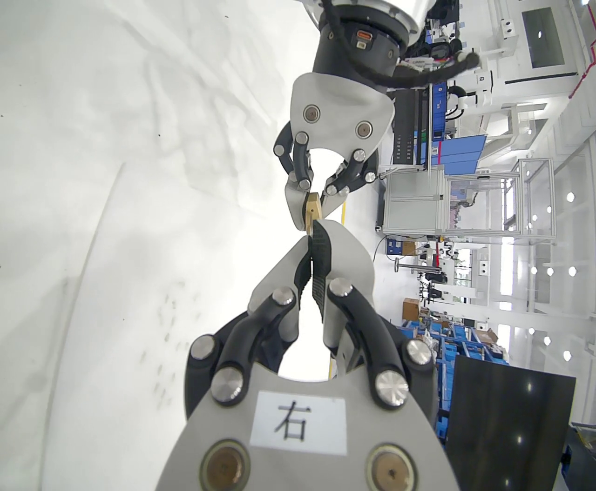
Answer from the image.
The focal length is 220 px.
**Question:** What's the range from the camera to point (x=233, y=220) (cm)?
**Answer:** 27 cm.

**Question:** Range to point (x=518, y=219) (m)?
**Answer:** 2.65 m.

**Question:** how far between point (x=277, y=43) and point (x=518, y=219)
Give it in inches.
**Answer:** 143 in.

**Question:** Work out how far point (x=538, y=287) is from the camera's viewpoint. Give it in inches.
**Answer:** 201 in.

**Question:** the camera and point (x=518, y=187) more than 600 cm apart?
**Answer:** No.

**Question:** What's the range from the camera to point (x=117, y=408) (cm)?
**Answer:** 17 cm.

